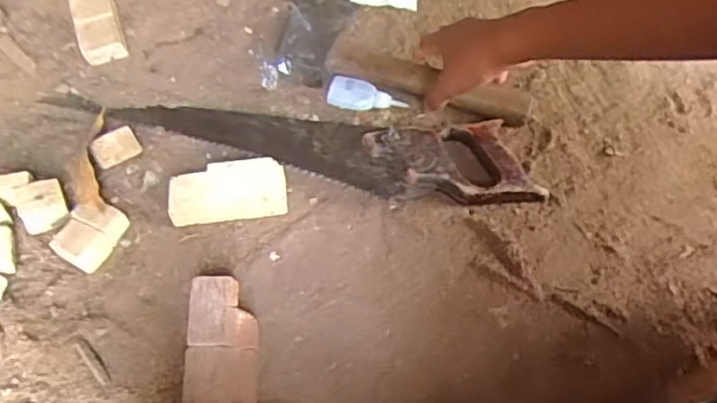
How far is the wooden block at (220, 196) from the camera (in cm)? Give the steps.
Edges: (168, 198), (287, 185)
Actual size ≈ 11.0 cm
Size in the image = sqrt((287 - 168)^2 + (198 - 185)^2) = 120 px
Focal length ≈ 620 px
Depth = focal length * actual size / size in the image = 620 * 11.0 / 120 = 56.8 cm
